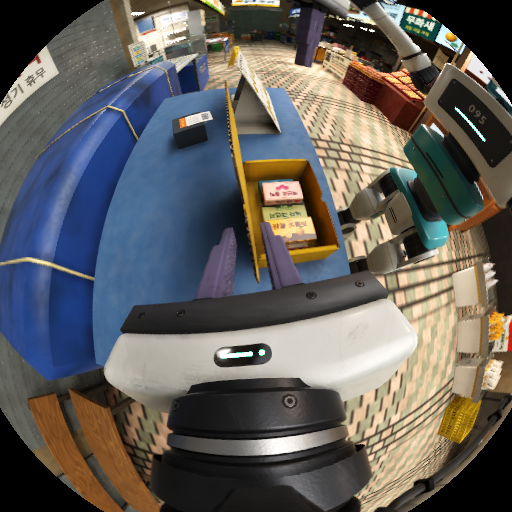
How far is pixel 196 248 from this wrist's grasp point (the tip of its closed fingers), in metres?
0.245

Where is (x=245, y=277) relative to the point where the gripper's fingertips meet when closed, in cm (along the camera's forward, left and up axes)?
(19.0, 1.4, -7.3)

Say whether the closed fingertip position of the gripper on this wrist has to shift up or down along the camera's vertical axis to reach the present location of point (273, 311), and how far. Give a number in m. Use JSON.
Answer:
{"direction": "down", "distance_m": 0.047}

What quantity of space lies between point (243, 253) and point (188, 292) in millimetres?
156

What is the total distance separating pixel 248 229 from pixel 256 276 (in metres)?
0.051

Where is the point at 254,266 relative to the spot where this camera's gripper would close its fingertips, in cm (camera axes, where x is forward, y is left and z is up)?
(-1.7, -0.7, -3.6)

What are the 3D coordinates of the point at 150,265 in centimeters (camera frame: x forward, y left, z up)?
(39.6, 26.4, -2.4)

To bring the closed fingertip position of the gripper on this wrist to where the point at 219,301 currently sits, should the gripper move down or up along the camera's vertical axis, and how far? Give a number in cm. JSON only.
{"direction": "down", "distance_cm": 4.6}

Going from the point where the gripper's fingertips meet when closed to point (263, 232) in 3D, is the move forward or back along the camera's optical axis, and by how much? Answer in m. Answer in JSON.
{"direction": "back", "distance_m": 0.035}

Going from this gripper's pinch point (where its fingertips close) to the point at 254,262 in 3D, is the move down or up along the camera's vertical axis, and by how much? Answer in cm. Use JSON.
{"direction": "down", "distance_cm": 3.2}

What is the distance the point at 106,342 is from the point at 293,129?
94.4cm

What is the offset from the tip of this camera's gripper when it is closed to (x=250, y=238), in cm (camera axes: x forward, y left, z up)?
(-1.9, -0.3, -0.7)

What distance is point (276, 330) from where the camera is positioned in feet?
0.193

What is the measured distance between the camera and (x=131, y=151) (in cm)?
57.1

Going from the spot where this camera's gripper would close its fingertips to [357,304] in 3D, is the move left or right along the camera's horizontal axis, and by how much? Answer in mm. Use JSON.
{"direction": "right", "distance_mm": 50}

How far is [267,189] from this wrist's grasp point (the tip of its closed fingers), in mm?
244

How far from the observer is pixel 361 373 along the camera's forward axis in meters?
0.040

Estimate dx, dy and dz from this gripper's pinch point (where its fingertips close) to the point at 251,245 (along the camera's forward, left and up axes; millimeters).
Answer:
(-18, -4, -14)

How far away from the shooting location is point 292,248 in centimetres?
39.4

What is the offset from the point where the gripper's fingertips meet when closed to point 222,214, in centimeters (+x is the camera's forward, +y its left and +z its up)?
(23.5, 7.6, 8.0)
